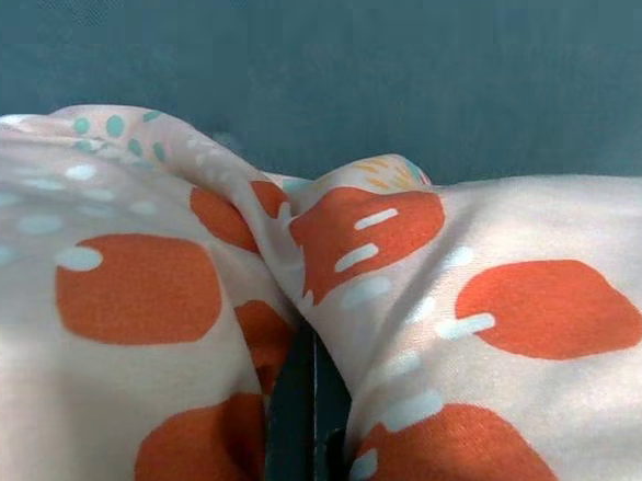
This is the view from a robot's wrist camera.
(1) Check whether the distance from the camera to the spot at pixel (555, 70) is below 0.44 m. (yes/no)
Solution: Yes
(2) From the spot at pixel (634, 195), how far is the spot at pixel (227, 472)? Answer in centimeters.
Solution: Roughly 8.1 cm in a straight line.
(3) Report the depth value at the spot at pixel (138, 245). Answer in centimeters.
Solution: 7.4 cm from the camera.
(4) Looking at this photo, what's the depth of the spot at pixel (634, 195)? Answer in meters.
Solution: 0.079 m from the camera.
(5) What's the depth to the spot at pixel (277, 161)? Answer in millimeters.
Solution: 194 mm, roughly.
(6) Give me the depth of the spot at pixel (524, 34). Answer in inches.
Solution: About 6.8 in.
